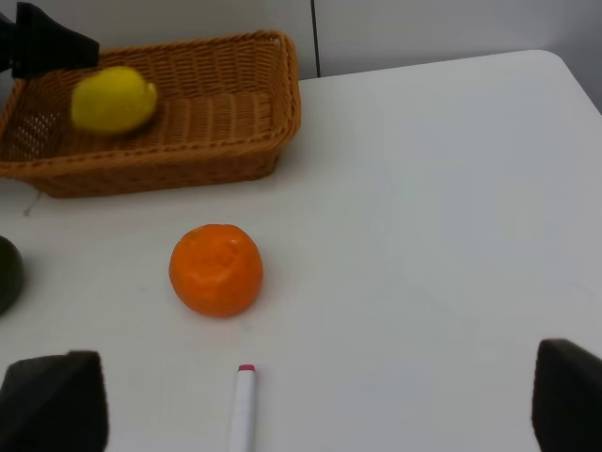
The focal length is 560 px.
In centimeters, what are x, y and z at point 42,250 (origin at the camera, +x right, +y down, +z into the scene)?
(-23.6, 1.9, 52.7)

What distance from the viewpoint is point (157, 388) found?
1.379 feet

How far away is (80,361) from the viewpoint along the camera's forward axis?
0.359 feet

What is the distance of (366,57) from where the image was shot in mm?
682

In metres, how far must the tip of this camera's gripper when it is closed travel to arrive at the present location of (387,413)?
0.289

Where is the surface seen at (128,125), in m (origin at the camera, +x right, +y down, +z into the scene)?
(-0.183, -0.112, 0.610)

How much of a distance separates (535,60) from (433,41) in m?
0.115

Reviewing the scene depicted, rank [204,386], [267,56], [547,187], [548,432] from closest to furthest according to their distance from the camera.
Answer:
1. [548,432]
2. [204,386]
3. [547,187]
4. [267,56]

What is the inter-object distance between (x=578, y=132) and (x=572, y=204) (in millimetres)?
101

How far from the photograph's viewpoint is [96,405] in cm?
11.5

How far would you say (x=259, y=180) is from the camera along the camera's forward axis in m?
0.559

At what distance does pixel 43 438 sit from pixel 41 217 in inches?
20.07

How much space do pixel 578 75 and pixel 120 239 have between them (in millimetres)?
568

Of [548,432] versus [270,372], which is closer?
[548,432]

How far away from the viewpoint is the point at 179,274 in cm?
43.0

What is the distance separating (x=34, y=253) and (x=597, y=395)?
0.522m

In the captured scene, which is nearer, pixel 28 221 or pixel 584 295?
pixel 584 295

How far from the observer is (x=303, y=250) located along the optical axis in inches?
19.39

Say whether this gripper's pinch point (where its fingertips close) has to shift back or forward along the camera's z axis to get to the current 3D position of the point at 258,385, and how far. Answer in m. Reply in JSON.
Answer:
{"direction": "forward", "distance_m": 0.292}

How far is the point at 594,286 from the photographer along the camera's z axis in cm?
43.7

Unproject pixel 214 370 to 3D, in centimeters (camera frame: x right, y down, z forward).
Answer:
(-6.3, 10.5, 42.5)

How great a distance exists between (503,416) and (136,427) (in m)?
0.250

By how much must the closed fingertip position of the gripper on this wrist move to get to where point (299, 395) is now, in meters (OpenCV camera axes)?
(-0.004, 0.087, 0.283)

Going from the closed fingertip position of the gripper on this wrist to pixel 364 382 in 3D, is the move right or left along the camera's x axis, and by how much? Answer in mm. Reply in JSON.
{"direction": "right", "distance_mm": 42}

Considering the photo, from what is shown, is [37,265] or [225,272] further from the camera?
[37,265]

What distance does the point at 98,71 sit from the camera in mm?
637

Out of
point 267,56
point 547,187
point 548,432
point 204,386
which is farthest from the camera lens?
point 267,56
